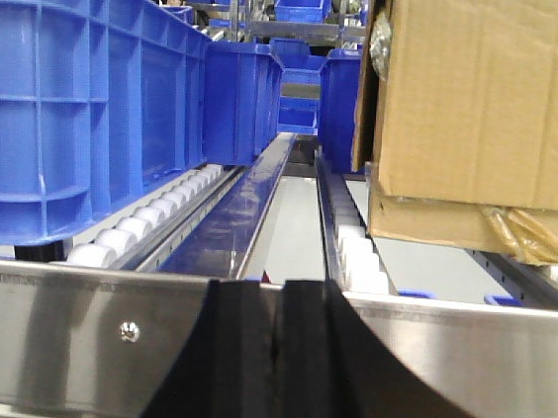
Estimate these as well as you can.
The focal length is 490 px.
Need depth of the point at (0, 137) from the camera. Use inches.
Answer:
The point at (0, 137) sits about 11.1 inches away.
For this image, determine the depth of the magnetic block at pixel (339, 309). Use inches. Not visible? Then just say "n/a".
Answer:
n/a
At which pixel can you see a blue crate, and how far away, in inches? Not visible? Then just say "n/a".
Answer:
(65, 89), 11.8 inches
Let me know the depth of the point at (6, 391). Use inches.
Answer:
It's 9.3 inches away.
